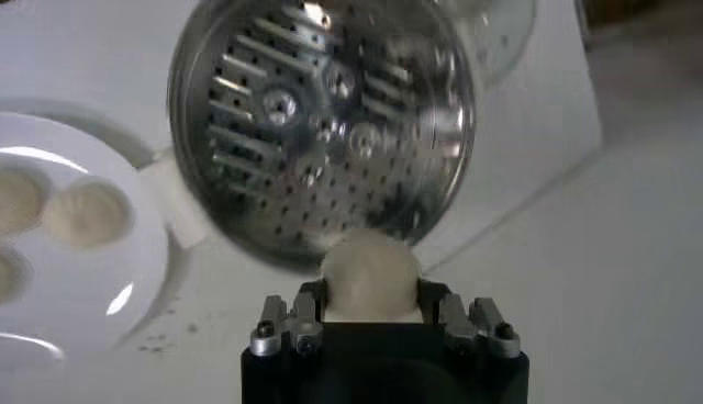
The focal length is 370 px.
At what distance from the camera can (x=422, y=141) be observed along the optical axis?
1.405 ft

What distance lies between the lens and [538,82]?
0.671m

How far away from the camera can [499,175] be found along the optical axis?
67.0 cm

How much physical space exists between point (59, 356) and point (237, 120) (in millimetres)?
406

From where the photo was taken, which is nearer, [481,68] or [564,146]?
[481,68]

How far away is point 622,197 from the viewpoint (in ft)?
1.960

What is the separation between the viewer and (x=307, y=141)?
0.404 meters

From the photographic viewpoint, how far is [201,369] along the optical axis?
55.0cm

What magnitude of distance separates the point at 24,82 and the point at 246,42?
288mm

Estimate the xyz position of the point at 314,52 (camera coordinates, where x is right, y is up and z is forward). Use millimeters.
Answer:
(-44, 164, 388)

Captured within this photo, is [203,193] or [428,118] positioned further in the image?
[428,118]

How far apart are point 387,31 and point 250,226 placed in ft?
0.859

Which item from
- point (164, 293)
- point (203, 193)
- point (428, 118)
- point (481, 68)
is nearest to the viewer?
point (203, 193)

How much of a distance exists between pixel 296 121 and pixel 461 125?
18.0 centimetres

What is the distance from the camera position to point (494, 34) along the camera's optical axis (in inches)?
24.61

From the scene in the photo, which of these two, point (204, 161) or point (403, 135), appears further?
point (403, 135)

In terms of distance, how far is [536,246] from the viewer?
23.00 inches

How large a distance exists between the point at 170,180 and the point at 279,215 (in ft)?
0.407

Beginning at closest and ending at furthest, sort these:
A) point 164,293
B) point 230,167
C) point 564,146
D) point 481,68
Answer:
1. point 230,167
2. point 164,293
3. point 481,68
4. point 564,146

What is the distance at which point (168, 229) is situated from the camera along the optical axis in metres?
0.501

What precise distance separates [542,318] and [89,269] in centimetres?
64.2

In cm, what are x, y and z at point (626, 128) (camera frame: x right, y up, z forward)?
(58.6, 16.7, 78.0)

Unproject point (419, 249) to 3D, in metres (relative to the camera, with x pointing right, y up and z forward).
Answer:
(0.110, -0.076, 0.634)
